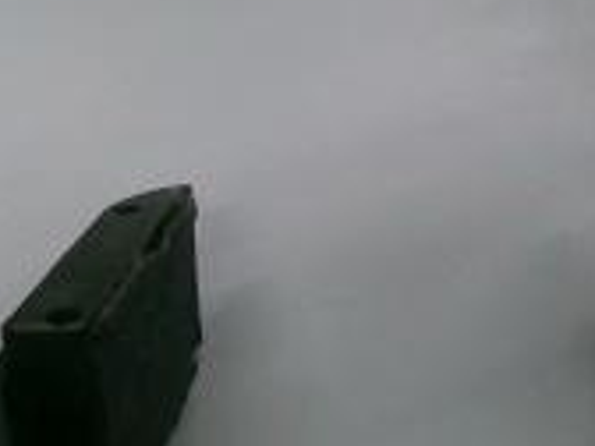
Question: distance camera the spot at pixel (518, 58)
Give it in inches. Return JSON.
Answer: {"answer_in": 5}

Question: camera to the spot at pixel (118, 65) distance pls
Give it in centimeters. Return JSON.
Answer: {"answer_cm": 14}

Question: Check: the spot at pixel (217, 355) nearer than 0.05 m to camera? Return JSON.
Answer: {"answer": false}

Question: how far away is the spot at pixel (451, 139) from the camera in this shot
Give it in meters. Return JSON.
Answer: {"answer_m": 0.12}

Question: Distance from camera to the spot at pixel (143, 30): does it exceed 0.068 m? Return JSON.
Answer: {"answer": true}

